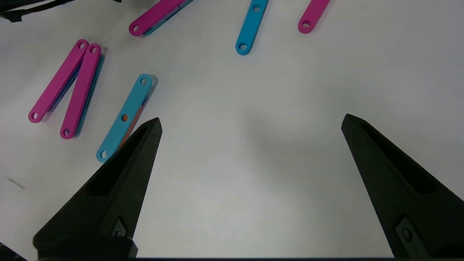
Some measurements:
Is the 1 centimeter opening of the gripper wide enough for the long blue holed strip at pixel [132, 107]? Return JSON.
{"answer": false}

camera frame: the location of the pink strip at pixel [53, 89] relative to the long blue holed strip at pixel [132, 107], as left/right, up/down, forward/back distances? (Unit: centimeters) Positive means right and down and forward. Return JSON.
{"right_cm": -11.5, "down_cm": -2.7, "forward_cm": 2.4}

